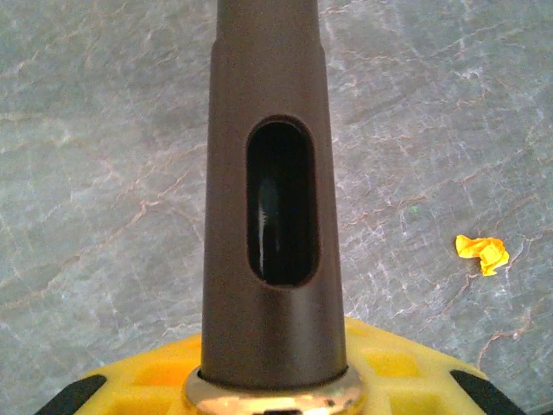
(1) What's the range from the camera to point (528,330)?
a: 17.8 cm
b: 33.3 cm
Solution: b
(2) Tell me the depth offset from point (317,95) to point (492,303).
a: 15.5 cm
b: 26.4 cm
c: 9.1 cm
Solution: b
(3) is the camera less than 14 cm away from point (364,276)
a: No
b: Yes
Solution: a
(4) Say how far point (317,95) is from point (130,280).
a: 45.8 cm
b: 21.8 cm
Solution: b
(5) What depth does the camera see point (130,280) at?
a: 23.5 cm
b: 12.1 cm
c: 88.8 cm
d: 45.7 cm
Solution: a
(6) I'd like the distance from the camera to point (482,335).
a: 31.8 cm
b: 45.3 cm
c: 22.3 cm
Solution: a
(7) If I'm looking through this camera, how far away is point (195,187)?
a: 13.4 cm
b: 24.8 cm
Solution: b
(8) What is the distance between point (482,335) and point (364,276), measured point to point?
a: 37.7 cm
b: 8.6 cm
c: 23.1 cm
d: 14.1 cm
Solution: d
